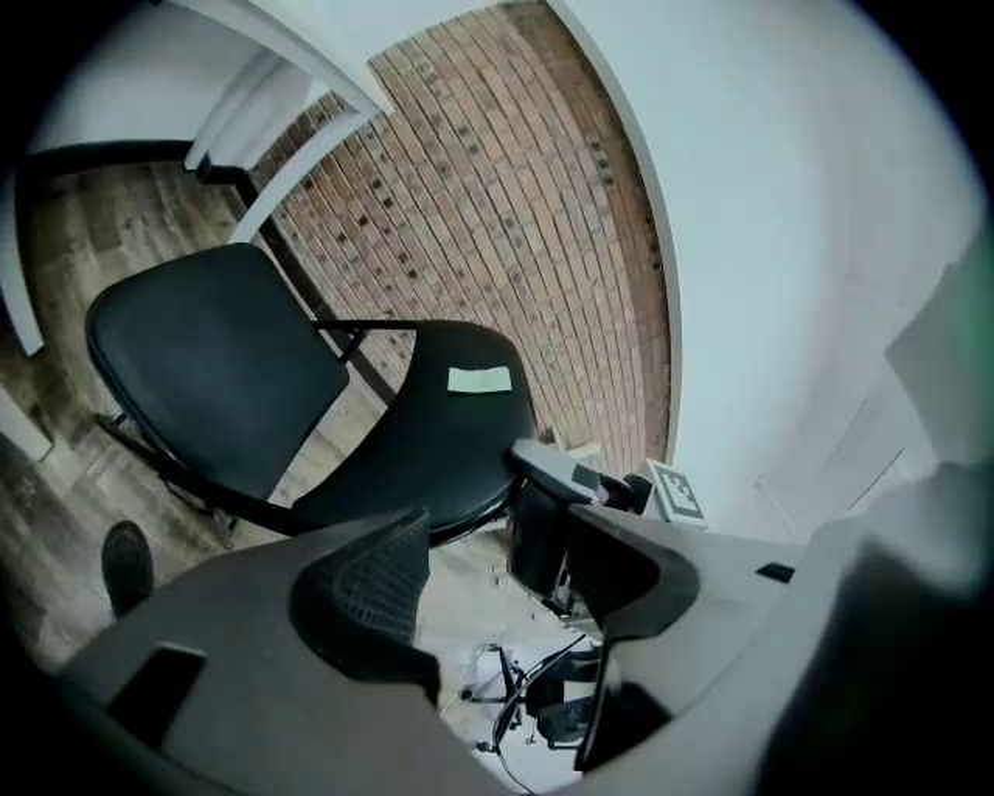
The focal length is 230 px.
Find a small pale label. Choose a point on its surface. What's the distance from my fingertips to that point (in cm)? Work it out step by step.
Where the fingertips would meet: pixel (512, 501), depth ~ 11.0 cm
Small pale label: pixel (477, 378), depth ~ 27.5 cm
Forward = object depth - fingertip depth = 27.5 - 11.0 = 16.5 cm
Right of the fingertips ~ -3.0 cm
Down from the fingertips ~ -7.1 cm
Total distance = sqrt(forward**2 + right**2 + down**2) = sqrt(16.5**2 + (-3.0)**2 + (-7.1)**2) = 18.2 cm
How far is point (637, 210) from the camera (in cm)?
65.3
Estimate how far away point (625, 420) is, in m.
1.231
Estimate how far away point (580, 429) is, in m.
1.253
